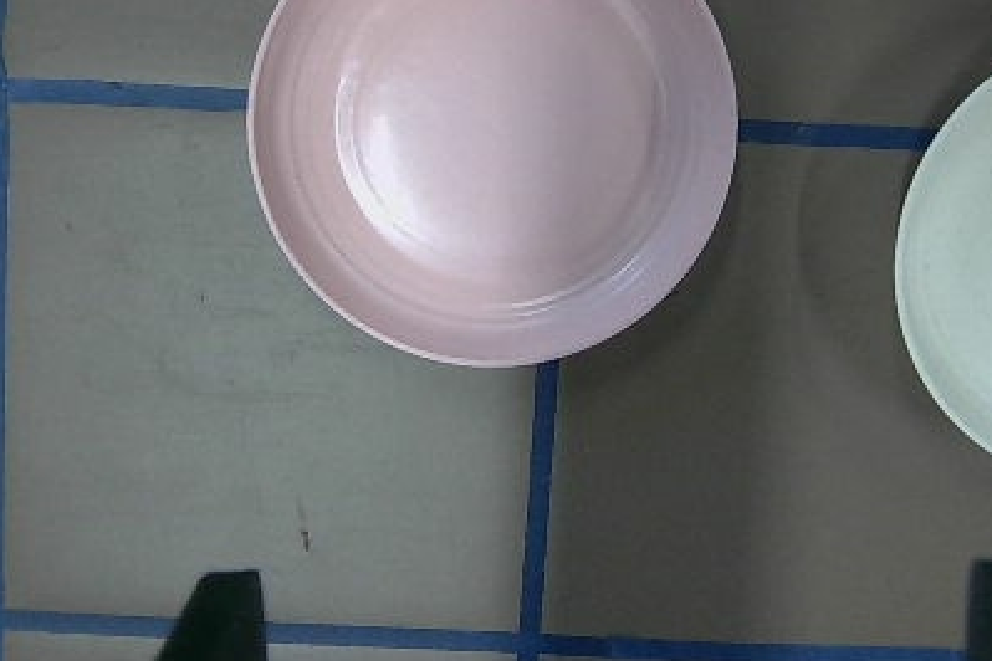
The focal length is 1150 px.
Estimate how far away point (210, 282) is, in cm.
50.0
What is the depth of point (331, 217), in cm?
48.6
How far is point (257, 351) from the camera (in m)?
0.504
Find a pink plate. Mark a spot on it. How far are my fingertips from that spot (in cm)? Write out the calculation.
Where the fingertips would meet: pixel (607, 590), depth ≈ 16.0 cm
Pink plate: pixel (493, 118), depth ≈ 49.1 cm
Ahead = object depth − fingertip depth = 49.1 − 16.0 = 33.1 cm
Right of the fingertips ≈ -2.4 cm
Down from the fingertips ≈ -8.1 cm
Total distance = √(ahead² + right² + down²) = √(33.1² + (-2.4)² + (-8.1)²) = 34.2 cm
